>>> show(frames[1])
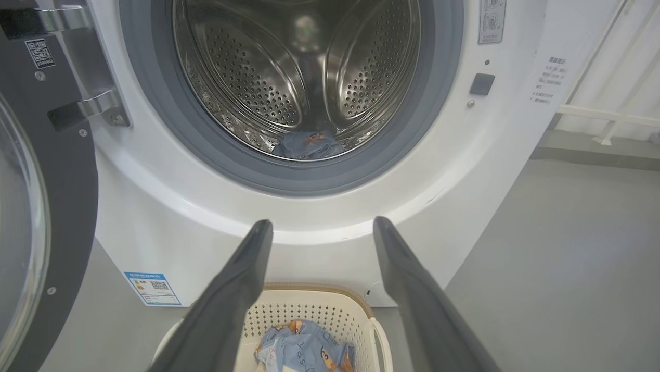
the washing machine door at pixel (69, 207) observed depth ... 22.0 centimetres
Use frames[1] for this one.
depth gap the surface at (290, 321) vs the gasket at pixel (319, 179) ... 11.3 centimetres
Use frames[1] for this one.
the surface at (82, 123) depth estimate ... 22.1 centimetres
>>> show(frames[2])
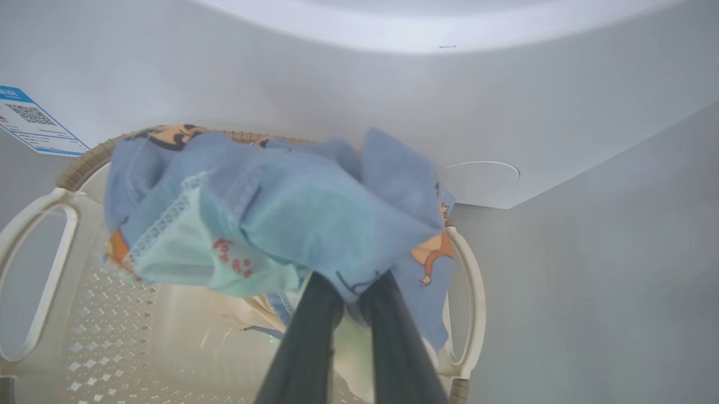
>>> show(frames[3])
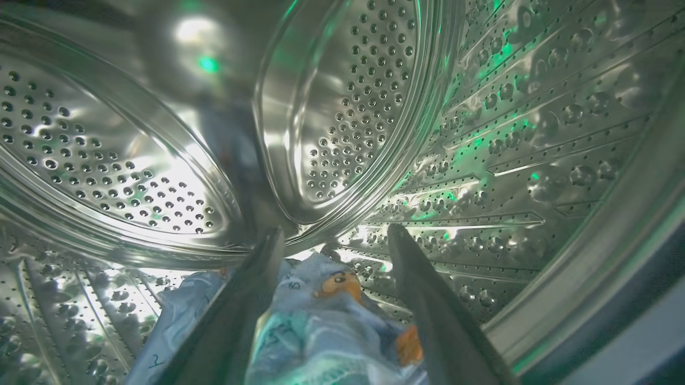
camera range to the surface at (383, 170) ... 28.2 centimetres
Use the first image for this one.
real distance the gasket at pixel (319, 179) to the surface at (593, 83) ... 145.4 centimetres
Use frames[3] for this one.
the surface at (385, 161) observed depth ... 28.1 centimetres
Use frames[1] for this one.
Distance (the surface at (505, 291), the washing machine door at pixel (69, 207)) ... 75.7 centimetres
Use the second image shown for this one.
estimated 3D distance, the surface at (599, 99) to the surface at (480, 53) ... 9.7 centimetres
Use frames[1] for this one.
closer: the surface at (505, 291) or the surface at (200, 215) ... the surface at (200, 215)
